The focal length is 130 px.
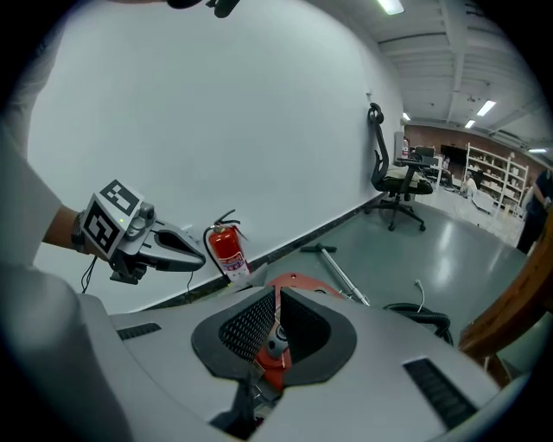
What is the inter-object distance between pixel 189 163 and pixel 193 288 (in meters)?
0.671

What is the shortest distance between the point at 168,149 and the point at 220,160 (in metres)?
0.227

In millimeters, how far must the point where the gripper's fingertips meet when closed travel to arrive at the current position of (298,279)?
183

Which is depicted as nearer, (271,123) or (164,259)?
(164,259)

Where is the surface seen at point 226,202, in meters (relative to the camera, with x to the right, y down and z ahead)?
(-0.250, -0.097, 0.611)

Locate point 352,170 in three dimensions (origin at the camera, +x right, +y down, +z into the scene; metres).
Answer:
(0.689, -0.476, 1.057)

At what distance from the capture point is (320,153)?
31.41 inches

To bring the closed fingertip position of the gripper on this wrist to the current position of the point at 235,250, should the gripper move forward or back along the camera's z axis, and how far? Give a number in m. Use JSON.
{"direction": "forward", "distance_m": 0.464}

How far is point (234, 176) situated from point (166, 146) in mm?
329

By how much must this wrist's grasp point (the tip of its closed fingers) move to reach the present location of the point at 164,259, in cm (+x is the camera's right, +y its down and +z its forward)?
(-15.8, 0.1, 4.4)

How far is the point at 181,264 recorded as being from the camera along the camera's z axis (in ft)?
0.563

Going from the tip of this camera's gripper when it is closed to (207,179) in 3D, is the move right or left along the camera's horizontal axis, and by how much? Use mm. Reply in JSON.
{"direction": "left", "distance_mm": 307}

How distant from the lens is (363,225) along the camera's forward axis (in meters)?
1.160

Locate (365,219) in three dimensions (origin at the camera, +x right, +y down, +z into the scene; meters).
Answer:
(0.937, -0.027, 1.252)

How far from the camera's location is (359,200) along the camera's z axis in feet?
4.224

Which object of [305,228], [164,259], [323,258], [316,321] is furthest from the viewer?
[305,228]

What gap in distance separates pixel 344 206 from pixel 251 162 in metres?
0.964

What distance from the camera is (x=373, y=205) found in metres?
1.313

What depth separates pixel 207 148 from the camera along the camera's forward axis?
482 millimetres

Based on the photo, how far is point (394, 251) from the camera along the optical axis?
0.804 meters

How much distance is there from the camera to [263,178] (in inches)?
26.26

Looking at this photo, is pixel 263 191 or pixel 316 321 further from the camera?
pixel 263 191

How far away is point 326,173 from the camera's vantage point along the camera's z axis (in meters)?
0.894

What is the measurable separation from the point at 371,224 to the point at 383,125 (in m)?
1.326

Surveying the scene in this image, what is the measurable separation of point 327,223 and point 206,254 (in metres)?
0.950

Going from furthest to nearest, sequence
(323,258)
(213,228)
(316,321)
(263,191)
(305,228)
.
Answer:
(305,228) → (323,258) → (263,191) → (213,228) → (316,321)

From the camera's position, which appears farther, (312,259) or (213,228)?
(312,259)
